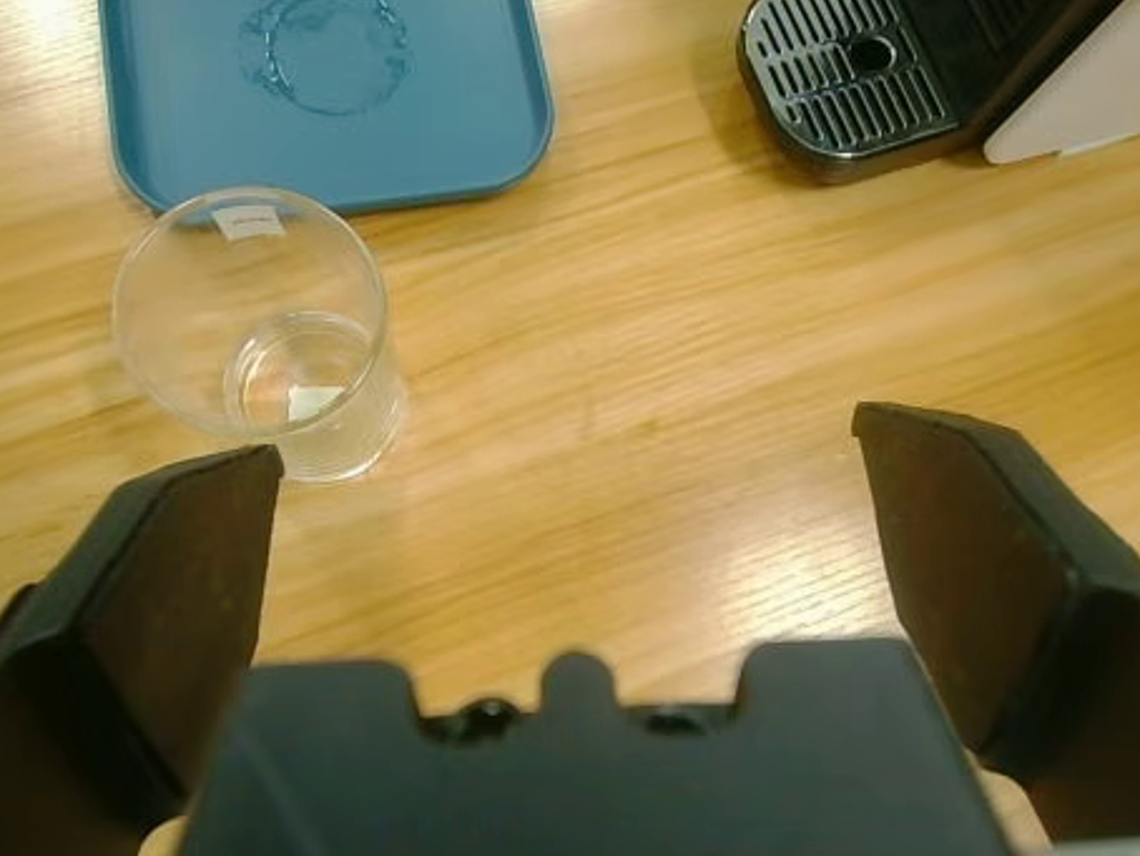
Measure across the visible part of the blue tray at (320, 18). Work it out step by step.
True size ≈ 17.1 cm
Edge pixels: (104, 31), (533, 31)
Apparent size = 533 - 104 = 429 px
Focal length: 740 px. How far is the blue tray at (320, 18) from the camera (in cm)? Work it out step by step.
Depth = focal length × true size / apparent size = 740 × 17.1 / 429 = 29.5 cm
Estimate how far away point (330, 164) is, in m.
0.30
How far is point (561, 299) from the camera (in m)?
0.30
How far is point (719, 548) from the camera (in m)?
0.29
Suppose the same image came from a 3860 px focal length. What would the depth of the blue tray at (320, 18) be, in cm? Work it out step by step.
Depth = focal length × true size / apparent size = 3860 × 17.1 / 429 = 153.9 cm
